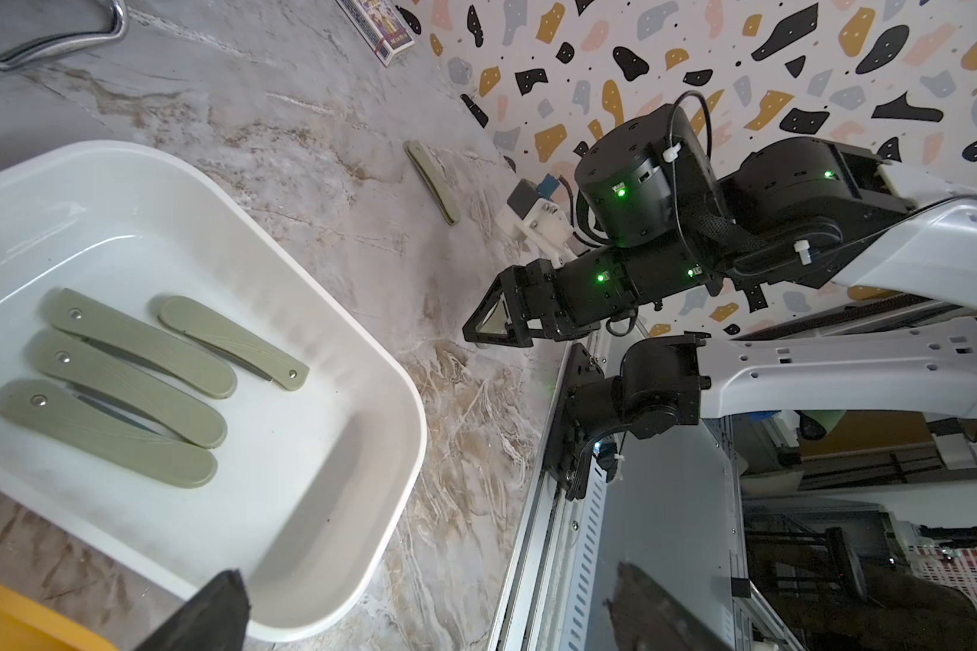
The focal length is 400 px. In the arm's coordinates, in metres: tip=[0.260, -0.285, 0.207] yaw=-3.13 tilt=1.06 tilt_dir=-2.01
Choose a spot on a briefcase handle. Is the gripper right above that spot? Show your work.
Briefcase handle: at (23, 38)
Spot straight below the gripper: (231, 570)
Gap right in the image ~ -0.174 m
Gap up in the image ~ 0.279 m
Image right, in the arm's axes = (cos(yaw), sin(yaw)) = (cos(-3.13), sin(-3.13)) = (-1.000, -0.012)
Image up, in the arm's axes = (-sin(yaw), cos(yaw)) = (0.012, -1.000)
Move = gap right * image right + gap up * image up = -0.174 * (-1.000, -0.012) + 0.279 * (0.012, -1.000) = (0.177, -0.277) m
Target = tip + move = (0.260, -0.285) + (0.177, -0.277) = (0.437, -0.562) m
Length of the move = sqrt(0.177**2 + (-0.277)**2) = 0.329 m
Lined up (within 0.02 m)? 0.329 >= 0.02, so no
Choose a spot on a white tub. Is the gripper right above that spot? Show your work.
White tub: at (360, 423)
Spot straight below the gripper: (231, 570)
Gap right in the image ~ 0.072 m
Gap up in the image ~ 0.092 m
Image right, in the arm's axes = (cos(yaw), sin(yaw)) = (cos(-3.13), sin(-3.13)) = (-1.000, -0.012)
Image up, in the arm's axes = (-sin(yaw), cos(yaw)) = (0.012, -1.000)
Move = gap right * image right + gap up * image up = 0.072 * (-1.000, -0.012) + 0.092 * (0.012, -1.000) = (-0.071, -0.093) m
Target = tip + move = (0.260, -0.285) + (-0.071, -0.093) = (0.189, -0.378) m
Length of the move = sqrt((-0.071)**2 + (-0.093)**2) = 0.117 m
Lined up (within 0.02 m)? 0.117 >= 0.02, so no
